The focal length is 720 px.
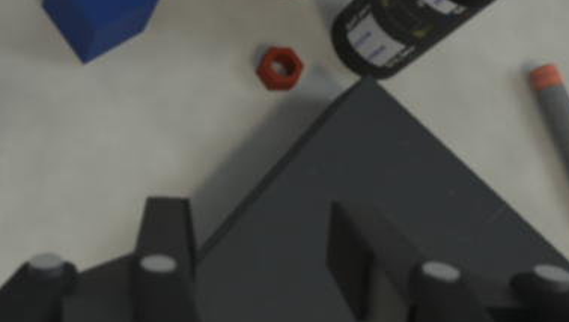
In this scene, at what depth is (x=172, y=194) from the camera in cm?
32.3

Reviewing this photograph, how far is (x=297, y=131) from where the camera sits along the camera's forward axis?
0.36 m

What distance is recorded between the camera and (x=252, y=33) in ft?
1.20

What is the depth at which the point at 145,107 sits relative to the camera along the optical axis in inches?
12.99

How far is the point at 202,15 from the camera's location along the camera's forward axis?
0.36 meters

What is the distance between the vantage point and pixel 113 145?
1.044 ft

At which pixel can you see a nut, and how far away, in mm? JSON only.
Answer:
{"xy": [286, 62], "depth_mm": 363}

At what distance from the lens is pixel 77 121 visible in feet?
1.03

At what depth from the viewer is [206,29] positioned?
1.169 ft

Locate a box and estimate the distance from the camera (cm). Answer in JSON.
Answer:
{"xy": [285, 226], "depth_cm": 30.2}
